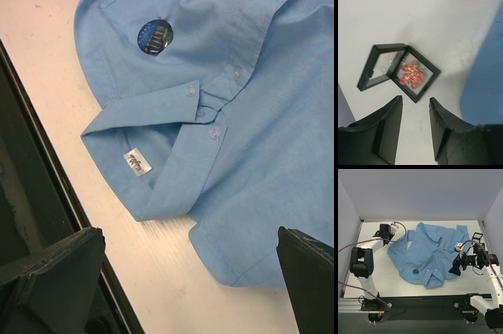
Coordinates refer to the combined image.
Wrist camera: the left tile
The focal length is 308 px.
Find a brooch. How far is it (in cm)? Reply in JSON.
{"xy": [156, 35], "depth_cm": 35.2}
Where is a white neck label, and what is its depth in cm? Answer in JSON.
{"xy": [138, 162], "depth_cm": 34.4}
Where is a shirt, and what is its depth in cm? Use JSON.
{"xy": [293, 117], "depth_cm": 26.1}
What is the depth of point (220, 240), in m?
0.28
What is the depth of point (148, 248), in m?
0.34
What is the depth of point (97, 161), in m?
0.34
